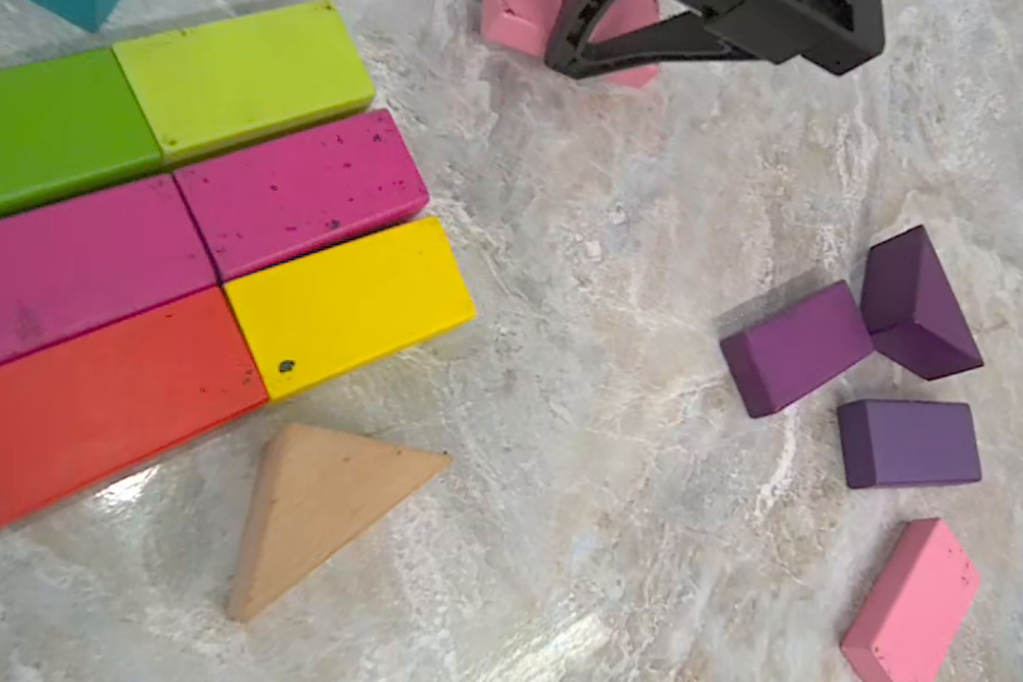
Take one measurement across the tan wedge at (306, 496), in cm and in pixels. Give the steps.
Real size ≈ 2.8 cm
Edges: (266, 446), (346, 546)
Size in the image = √((346 − 266)² + (546 − 446)²) = 128 px
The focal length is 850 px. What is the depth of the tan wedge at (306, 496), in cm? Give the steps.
Depth = focal length × real size / size in the image = 850 × 2.8 / 128 = 18.6 cm
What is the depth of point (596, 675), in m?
0.249
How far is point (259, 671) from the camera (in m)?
0.206
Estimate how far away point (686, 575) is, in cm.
27.3
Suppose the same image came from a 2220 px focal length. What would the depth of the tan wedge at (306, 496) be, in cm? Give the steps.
Depth = focal length × real size / size in the image = 2220 × 2.8 / 128 = 48.6 cm
